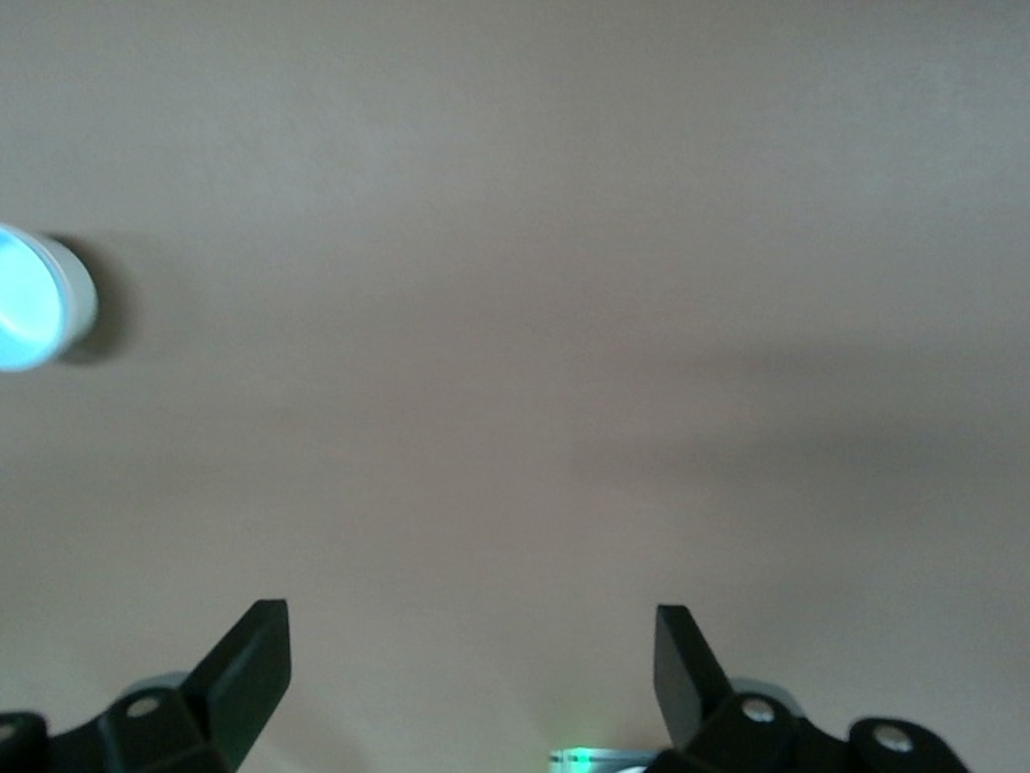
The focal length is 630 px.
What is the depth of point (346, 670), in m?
0.665
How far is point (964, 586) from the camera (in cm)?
60.2
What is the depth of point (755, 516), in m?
0.594
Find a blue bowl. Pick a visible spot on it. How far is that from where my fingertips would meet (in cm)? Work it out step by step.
Where the fingertips would meet: at (478, 615), depth ≈ 16.4 cm
Blue bowl: at (23, 300), depth ≈ 56.0 cm
Forward = object depth − fingertip depth = 56.0 − 16.4 = 39.6 cm
Right of the fingertips ≈ -44.0 cm
Down from the fingertips ≈ -14.0 cm
Total distance = √(forward² + right² + down²) = √(39.6² + (-44.0)² + (-14.0)²) = 60.8 cm
